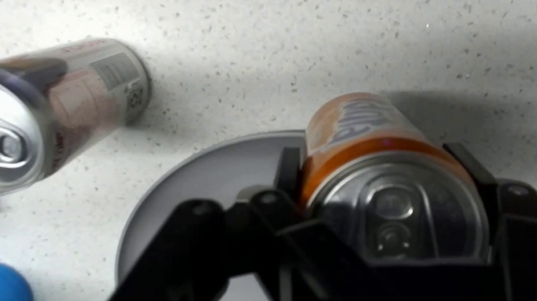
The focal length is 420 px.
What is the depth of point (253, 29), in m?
0.26
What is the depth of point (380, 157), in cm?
12.3
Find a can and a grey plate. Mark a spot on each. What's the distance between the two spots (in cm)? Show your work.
Can: at (23, 109), depth ~ 17.0 cm
Grey plate: at (233, 166), depth ~ 27.8 cm
Difference in the image plane ~ 7.7 cm
Depth difference = 27.8 - 17.0 = 10.8 cm
Straight-line distance = sqrt(difference in the image plane**2 + depth difference**2) = sqrt(7.7**2 + 10.8**2) = 13.3 cm
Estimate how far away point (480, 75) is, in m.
0.26
